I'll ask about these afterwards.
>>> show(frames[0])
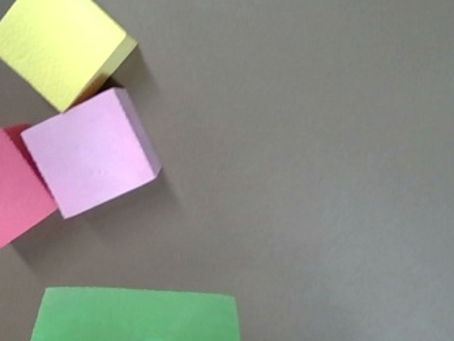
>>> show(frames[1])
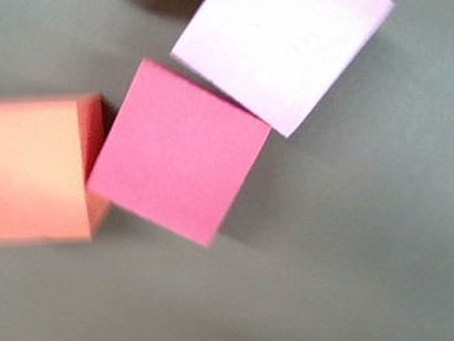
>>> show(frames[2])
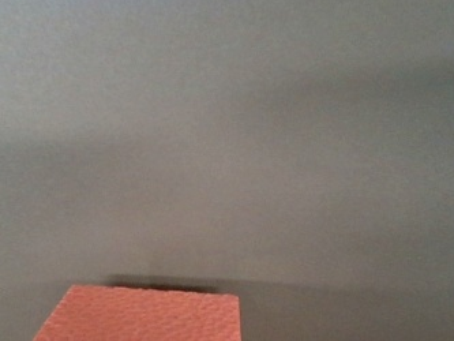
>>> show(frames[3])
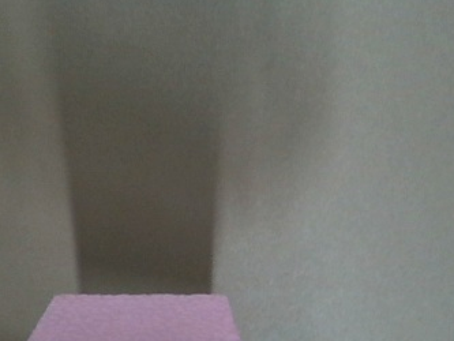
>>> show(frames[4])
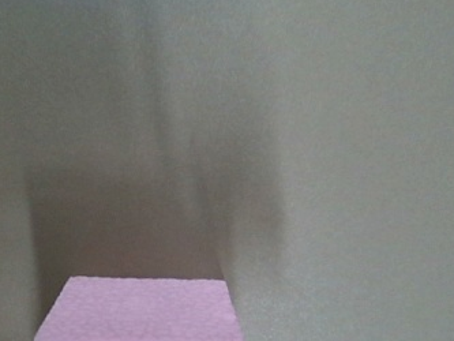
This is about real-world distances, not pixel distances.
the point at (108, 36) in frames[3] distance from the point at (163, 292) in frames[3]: 11 centimeters
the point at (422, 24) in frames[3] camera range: 21 centimeters
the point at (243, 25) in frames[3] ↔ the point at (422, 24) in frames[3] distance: 6 centimeters
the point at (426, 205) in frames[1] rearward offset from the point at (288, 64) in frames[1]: 8 centimeters
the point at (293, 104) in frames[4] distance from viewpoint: 20 centimeters
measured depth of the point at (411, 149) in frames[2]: 19 centimeters
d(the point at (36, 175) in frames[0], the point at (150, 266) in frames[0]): 12 centimeters
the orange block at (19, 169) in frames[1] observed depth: 22 centimeters
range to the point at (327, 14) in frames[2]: 17 centimeters
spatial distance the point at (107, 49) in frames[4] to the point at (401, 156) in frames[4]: 11 centimeters
